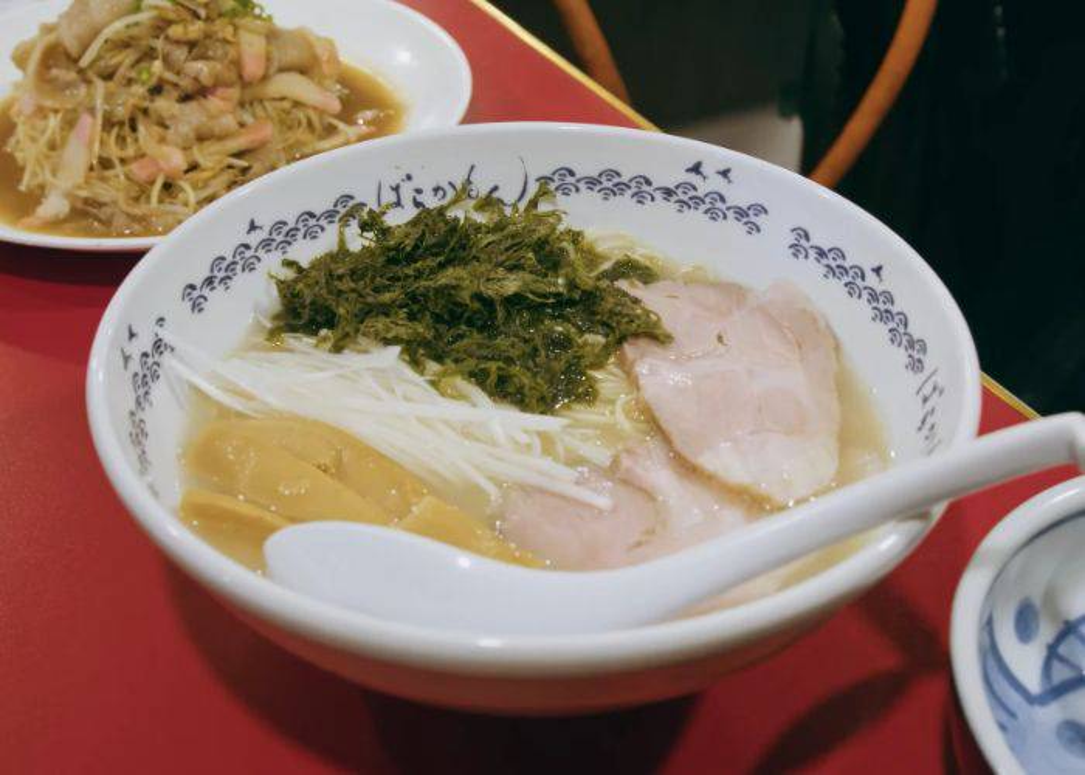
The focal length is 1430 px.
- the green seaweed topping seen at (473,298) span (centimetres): 10.1
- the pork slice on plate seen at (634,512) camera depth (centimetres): 33.1
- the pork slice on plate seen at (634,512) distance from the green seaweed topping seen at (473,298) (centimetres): 7.5
